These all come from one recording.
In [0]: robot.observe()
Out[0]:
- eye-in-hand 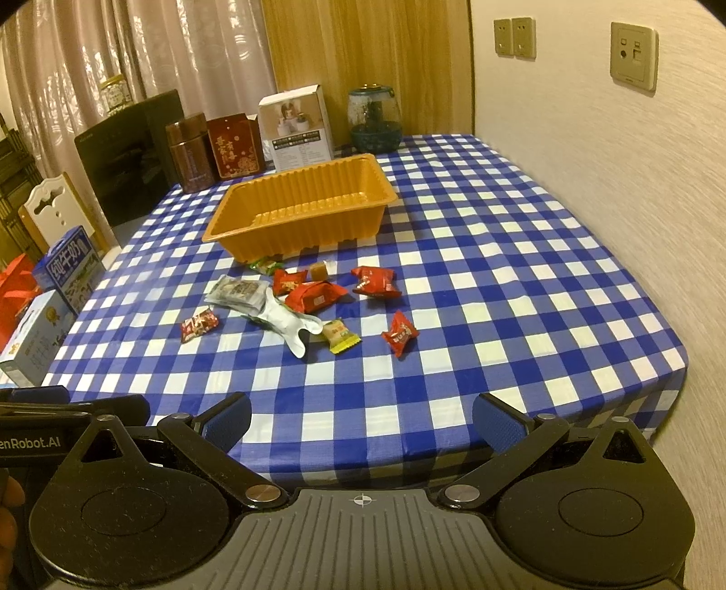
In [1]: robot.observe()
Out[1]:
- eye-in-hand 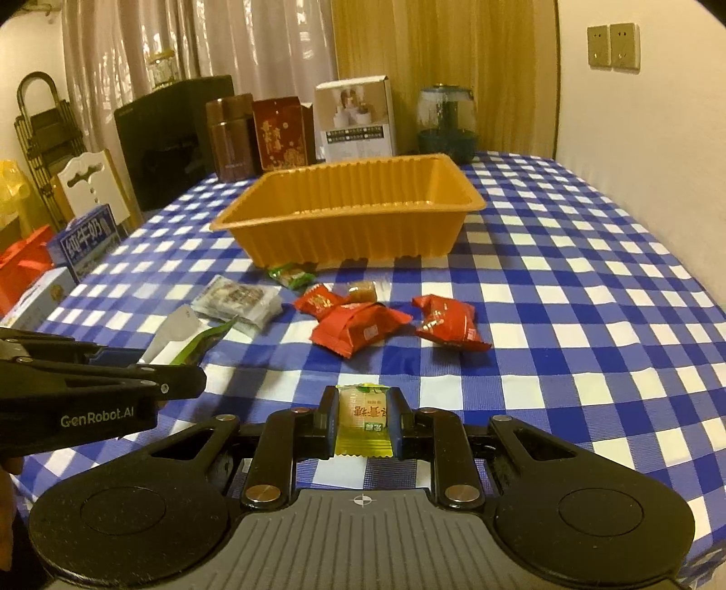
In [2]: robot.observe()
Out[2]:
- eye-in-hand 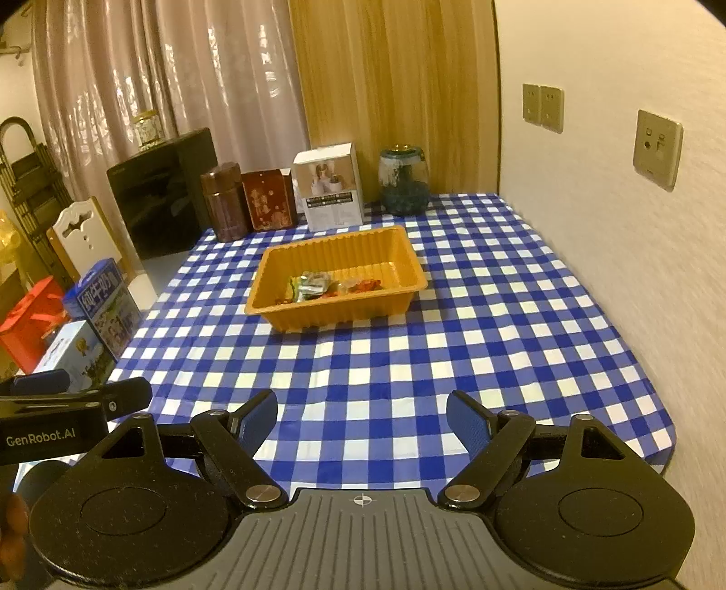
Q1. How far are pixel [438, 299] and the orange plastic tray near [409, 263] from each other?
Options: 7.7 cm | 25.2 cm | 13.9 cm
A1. 7.7 cm

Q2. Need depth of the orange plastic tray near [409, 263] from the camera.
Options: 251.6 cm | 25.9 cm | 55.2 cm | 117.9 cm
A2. 55.2 cm

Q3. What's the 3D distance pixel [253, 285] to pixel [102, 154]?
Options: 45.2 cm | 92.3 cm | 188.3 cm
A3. 188.3 cm

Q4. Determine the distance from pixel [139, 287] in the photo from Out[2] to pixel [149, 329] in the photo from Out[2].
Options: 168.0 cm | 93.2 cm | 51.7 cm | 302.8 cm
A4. 93.2 cm

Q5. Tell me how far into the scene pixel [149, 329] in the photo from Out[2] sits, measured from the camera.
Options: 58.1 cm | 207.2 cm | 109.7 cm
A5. 58.1 cm

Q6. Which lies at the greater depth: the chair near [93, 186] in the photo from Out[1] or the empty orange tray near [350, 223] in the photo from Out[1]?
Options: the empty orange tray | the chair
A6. the chair

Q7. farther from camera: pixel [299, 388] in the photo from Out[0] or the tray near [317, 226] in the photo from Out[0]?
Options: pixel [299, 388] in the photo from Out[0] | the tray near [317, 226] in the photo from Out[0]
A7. the tray near [317, 226] in the photo from Out[0]

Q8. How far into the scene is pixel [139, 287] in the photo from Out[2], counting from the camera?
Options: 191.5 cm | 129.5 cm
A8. 129.5 cm

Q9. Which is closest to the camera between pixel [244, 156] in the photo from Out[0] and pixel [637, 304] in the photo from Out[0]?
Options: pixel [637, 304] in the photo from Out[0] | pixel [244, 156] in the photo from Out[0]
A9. pixel [637, 304] in the photo from Out[0]

